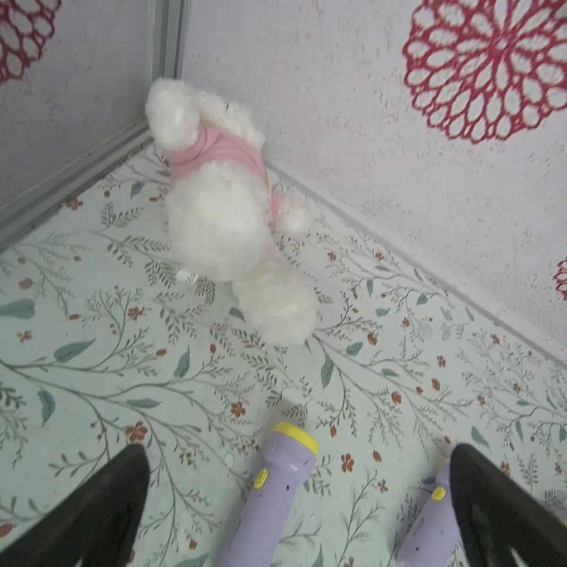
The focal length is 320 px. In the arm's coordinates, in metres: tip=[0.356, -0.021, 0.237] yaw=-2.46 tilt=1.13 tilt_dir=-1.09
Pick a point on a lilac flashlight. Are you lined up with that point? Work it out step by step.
Lilac flashlight: at (292, 450)
Going straight down, the gripper lands at: (194, 499)
Offset right in the image: about 0.069 m
Offset up in the image: about 0.033 m
Image right, in the arm's axes = (cos(yaw), sin(yaw)) = (cos(-2.46), sin(-2.46)) = (-0.777, -0.630)
Image up, in the arm's axes = (-sin(yaw), cos(yaw)) = (0.630, -0.777)
Move = offset right * image right + offset up * image up = 0.069 * (-0.777, -0.630) + 0.033 * (0.630, -0.777) = (-0.033, -0.069) m
Goal = tip + move = (0.356, -0.021) + (-0.033, -0.069) = (0.323, -0.090) m
Length of the move = sqrt((-0.033)^2 + (-0.069)^2) = 0.076 m
Lined up (within 0.02 m)? 0.076 >= 0.02, so no
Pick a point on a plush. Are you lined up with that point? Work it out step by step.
Plush: at (222, 203)
Going straight down, the gripper lands at: (194, 499)
Offset right in the image: about -0.035 m, after correcting for the viewing angle (in raw pixels, the point is right of the landing spot)
Offset up in the image: about 0.139 m
Image right, in the arm's axes = (cos(yaw), sin(yaw)) = (cos(-2.46), sin(-2.46)) = (-0.777, -0.630)
Image up, in the arm's axes = (-sin(yaw), cos(yaw)) = (0.630, -0.777)
Move = offset right * image right + offset up * image up = -0.035 * (-0.777, -0.630) + 0.139 * (0.630, -0.777) = (0.115, -0.086) m
Goal = tip + move = (0.356, -0.021) + (0.115, -0.086) = (0.471, -0.107) m
Length of the move = sqrt(0.115^2 + (-0.086)^2) = 0.144 m
Lined up (within 0.02 m)? 0.144 >= 0.02, so no
